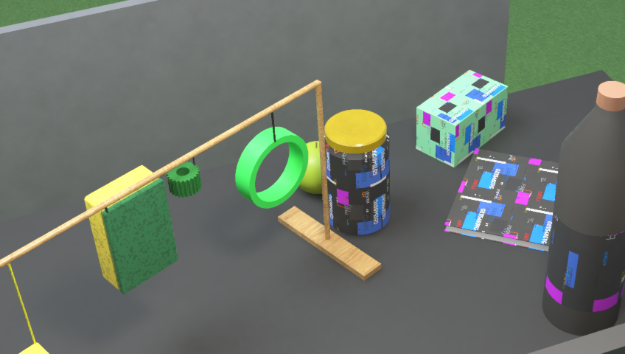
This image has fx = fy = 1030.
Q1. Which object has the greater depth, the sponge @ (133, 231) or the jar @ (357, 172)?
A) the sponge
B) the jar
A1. B

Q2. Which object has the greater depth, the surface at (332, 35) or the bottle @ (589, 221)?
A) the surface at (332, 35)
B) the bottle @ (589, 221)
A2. A

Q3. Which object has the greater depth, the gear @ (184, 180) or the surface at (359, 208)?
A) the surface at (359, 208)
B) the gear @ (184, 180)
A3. A

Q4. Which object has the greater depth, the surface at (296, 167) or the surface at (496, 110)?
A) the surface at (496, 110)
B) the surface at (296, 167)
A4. A

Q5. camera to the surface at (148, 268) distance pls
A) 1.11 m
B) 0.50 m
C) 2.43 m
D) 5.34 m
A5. A

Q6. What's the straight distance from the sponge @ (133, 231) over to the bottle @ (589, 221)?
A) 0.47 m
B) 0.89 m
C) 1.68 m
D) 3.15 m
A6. A

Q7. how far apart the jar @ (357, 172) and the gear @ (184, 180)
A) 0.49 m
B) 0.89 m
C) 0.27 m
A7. C

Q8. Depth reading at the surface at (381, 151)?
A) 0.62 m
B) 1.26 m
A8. B

